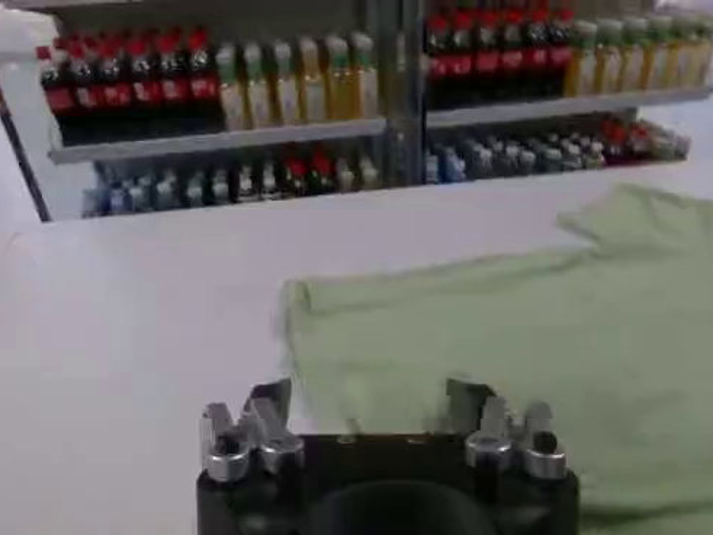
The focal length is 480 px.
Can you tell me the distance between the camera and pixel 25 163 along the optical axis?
1.142m

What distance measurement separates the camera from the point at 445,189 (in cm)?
66.8

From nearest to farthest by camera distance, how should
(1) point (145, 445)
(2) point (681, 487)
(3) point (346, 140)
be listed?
1. (2) point (681, 487)
2. (1) point (145, 445)
3. (3) point (346, 140)

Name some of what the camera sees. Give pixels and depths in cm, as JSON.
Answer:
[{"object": "shirt", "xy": [574, 335], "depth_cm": 38.3}]

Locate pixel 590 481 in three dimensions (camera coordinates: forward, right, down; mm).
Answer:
(270, 131, 121)

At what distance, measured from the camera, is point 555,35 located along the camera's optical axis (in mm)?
1327

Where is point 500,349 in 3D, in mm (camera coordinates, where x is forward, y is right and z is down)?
(370, 110, 63)

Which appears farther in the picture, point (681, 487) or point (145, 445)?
point (145, 445)

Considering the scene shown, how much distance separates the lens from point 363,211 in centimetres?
61.3

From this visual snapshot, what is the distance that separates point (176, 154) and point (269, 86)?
0.411 metres

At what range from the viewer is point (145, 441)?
30.6 cm

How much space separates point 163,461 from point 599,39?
4.990ft

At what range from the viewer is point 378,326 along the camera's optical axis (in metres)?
0.404

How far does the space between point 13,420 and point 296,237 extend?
319 millimetres

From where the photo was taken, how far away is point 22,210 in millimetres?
1855

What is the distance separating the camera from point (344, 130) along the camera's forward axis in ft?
4.285

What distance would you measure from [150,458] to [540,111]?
54.68 inches

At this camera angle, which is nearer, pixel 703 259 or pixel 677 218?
pixel 703 259
